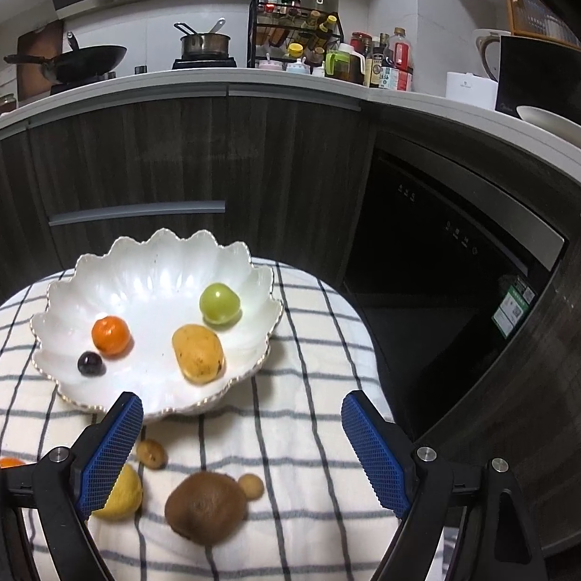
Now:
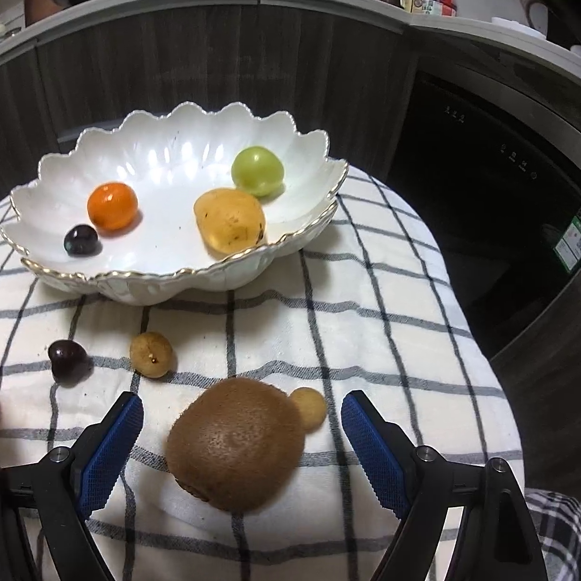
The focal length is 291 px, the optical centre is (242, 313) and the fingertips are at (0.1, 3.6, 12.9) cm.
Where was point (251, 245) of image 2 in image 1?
[213, 377]
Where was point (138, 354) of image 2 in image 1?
[142, 455]
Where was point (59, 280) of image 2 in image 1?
[80, 406]
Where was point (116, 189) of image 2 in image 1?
[113, 325]
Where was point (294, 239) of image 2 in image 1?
[243, 376]
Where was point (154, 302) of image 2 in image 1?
[149, 422]
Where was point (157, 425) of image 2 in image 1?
[158, 496]
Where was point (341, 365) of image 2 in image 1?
[276, 456]
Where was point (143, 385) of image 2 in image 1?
[146, 471]
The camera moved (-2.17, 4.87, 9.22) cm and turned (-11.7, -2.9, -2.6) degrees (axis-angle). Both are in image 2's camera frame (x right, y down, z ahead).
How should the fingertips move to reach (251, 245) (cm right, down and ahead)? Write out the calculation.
Same point in image 1: (213, 377)
Lens distortion: small
Corrected for the turn = (213, 377) rotated by (11.7, 2.9, 2.6) degrees = (227, 315)
Parallax in y = 315 - 245 = 70 px
Pixels from centre = 315 - 313 = 2 px
Depth = (focal length · move down - pixels from centre · move ahead) / parallax = (291 · 4.87 - 2 · 9.22) / 70 = (1417.17 - 18.44) / 70 = 1398.73 / 70 = 20.0 cm
Right of the camera ≈ 0.7 cm
Down from the camera ≈ -4.8 cm
From the fingertips = (right, down, depth) - fingertips = (0.7, -4.8, 20.0) - (0.1, 3.6, 12.9) = (0.6, -8.4, 7.1) cm
Between the fingers? no
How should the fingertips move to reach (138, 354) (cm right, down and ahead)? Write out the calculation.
Same point in image 1: (142, 455)
Lens distortion: too large to triangulate
Estimated depth ≈ 15.3 cm
Right of the camera ≈ -5.8 cm
Down from the camera ≈ 2.3 cm
From the fingertips = (right, down, depth) - fingertips = (-5.8, 2.3, 15.3) - (0.1, 3.6, 12.9) = (-5.9, -1.3, 2.4) cm
Between the fingers? no
